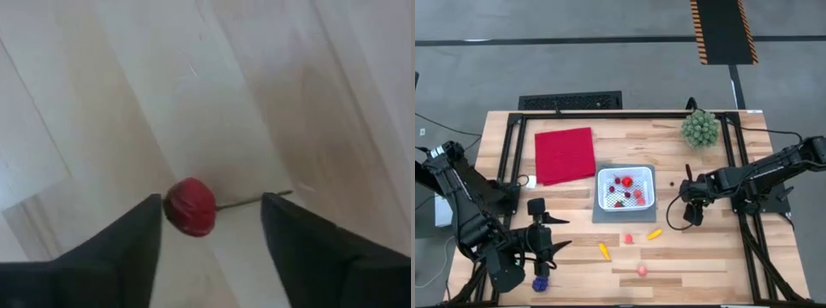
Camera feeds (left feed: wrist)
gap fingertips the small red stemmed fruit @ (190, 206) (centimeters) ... 0.9
